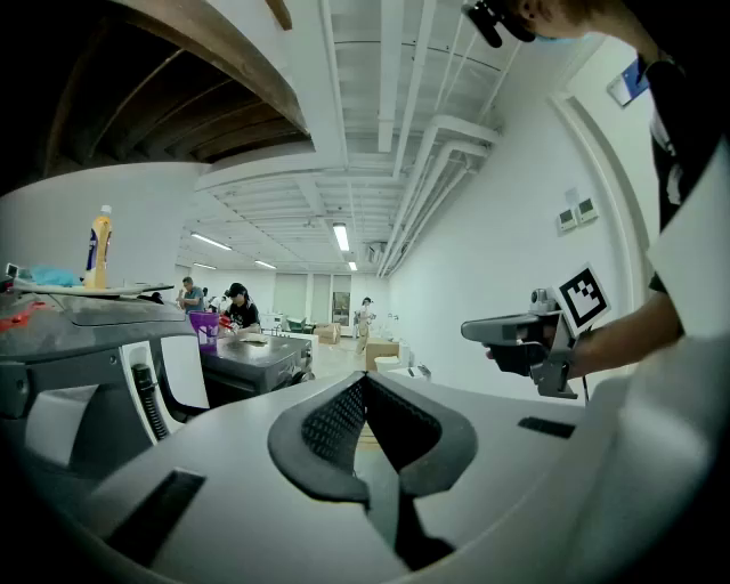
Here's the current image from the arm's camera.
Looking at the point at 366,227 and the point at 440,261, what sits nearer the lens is the point at 440,261.
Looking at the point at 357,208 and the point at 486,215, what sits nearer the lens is the point at 486,215.
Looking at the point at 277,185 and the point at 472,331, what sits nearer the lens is the point at 472,331.
